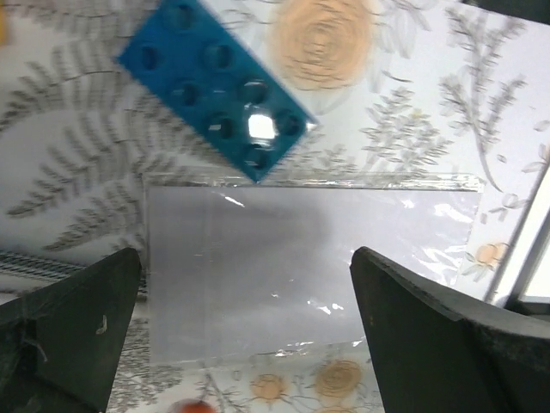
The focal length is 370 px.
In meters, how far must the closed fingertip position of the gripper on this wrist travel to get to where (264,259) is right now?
0.02

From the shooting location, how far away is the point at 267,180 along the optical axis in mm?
158

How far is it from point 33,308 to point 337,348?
0.16m

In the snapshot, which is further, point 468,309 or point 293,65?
point 293,65

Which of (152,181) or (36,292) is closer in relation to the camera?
(36,292)

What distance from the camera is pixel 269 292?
178mm

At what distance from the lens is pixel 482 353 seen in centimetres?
6.9

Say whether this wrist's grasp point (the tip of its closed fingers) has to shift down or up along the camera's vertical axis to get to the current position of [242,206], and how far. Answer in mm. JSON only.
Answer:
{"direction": "up", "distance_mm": 20}

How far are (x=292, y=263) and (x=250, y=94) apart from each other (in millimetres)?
84

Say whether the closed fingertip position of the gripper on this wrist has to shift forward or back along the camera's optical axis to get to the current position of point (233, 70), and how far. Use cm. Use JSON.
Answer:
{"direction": "back", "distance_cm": 2.8}

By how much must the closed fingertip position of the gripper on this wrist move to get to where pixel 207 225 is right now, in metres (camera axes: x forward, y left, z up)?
(0.011, 0.017, 0.012)

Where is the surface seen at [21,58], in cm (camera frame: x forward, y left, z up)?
(12.3, 8.9, 5.2)

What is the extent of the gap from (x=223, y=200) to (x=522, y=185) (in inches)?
5.68

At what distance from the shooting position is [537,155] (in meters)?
0.18

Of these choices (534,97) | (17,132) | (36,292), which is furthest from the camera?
(534,97)

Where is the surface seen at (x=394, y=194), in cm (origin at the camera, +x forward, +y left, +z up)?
(17.4, -5.4, 0.6)

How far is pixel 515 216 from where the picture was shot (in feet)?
0.63

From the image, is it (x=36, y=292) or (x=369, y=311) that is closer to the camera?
(x=36, y=292)

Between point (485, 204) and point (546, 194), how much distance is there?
33mm

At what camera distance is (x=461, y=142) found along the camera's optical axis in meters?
0.17

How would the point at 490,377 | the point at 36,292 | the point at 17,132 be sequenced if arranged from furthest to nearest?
the point at 17,132 → the point at 36,292 → the point at 490,377

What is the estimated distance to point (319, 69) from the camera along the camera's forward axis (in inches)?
5.78

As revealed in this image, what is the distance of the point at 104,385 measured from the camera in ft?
0.36

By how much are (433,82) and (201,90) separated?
9.9 cm

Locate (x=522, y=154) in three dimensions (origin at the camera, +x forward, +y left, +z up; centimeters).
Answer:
(18.1, -11.5, 2.4)

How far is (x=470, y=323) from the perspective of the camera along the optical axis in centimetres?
7.6

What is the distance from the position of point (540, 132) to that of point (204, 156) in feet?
0.51
